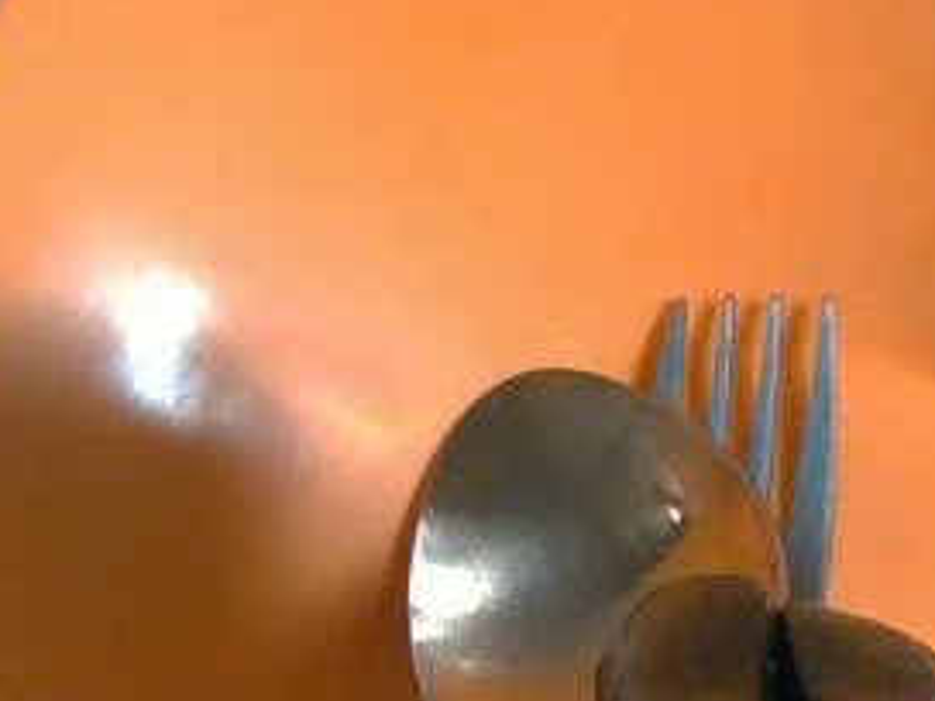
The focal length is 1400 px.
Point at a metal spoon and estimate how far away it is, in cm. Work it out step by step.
Pixel: (544, 575)
Edge pixels: (423, 697), (697, 427)
Size in pixels = √((697 - 423)² + (697 - 427)²) = 385 px
Actual size ≈ 4.3 cm
Depth = focal length · actual size / size in pixels = 1400 · 4.3 / 385 = 15.6 cm
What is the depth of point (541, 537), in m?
0.159
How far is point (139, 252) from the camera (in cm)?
15.6
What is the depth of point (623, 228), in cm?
15.8
